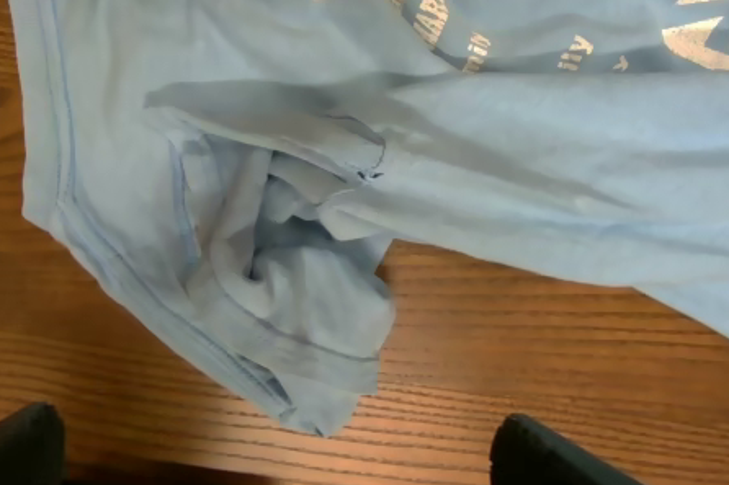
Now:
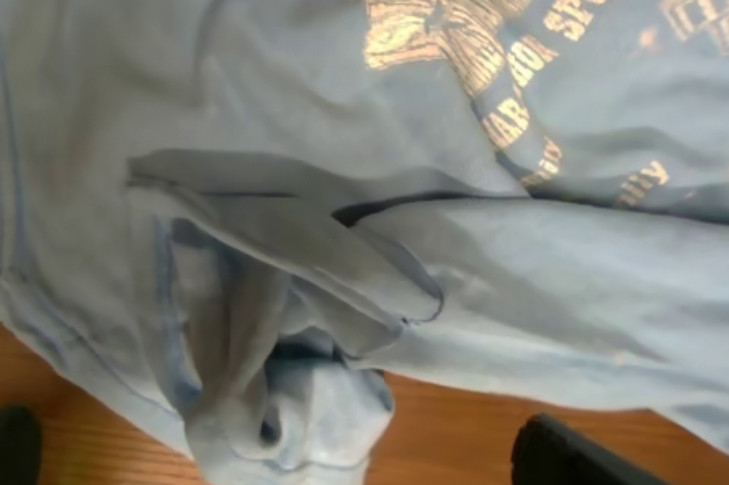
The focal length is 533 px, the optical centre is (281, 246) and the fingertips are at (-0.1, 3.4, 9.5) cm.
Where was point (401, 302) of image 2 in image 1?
[352, 154]
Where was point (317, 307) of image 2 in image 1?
[293, 180]
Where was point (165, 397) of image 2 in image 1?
[186, 299]
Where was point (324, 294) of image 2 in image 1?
[292, 161]
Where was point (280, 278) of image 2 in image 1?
[257, 155]
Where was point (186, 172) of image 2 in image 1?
[190, 99]
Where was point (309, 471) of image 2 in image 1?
[313, 352]
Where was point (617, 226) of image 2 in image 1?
[545, 82]
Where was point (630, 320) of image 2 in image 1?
[584, 171]
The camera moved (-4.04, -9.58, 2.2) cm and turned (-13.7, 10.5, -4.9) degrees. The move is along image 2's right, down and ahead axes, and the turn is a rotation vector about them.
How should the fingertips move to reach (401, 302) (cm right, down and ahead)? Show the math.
Match in image 1: (352, 154)
Lens distortion: small
Corrected for the turn = (352, 154) rotated by (13.7, -10.5, 4.9) degrees = (269, 18)
Shift in y = 18 − 302 = -284 px
Pixels from centre = 18 − 246 = -228 px
Depth = (focal length × move down − pixels from centre × move ahead) ÷ shift = (533 × (-9.58) − (-228) × 2.2) ÷ (-284) = (-5106.14 − (-501.6)) ÷ (-284) = -4604.54 ÷ (-284) = 16.2 cm
Right of the camera = (x − centre x) × depth ÷ focal length = (401 − 281) × 16.2 ÷ 533 = 3.6 cm
Down from the camera = (y − centre y) × depth ÷ focal length = (302 − 246) × 16.2 ÷ 533 = 1.7 cm
From the fingertips = (right, down, depth) − fingertips = (3.6, 1.7, 16.2) − (-0.1, 3.4, 9.5) = (3.7, -1.7, 6.7) cm
Between the fingers? no
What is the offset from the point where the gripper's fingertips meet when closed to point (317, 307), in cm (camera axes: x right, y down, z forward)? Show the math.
Match in image 1: (293, 180)
Lens distortion: small
Corrected for the turn = (293, 180) rotated by (13.7, -10.5, 4.9) degrees = (204, 39)
Shift in y = 39 − 307 = -268 px
Pixels from centre = 39 − 246 = -207 px
Depth = (focal length × move down − pixels from centre × move ahead) ÷ shift = (533 × (-9.58) − (-207) × 2.2) ÷ (-268) = (-5106.14 − (-455.4)) ÷ (-268) = -4650.74 ÷ (-268) = 17.4 cm
Right of the camera = (x − centre x) × depth ÷ focal length = (317 − 281) × 17.4 ÷ 533 = 1.2 cm
Down from the camera = (y − centre y) × depth ÷ focal length = (307 − 246) × 17.4 ÷ 533 = 2.0 cm
From the fingertips = (right, down, depth) − fingertips = (1.2, 2.0, 17.4) − (-0.1, 3.4, 9.5) = (1.3, -1.4, 7.9) cm
Between the fingers? no
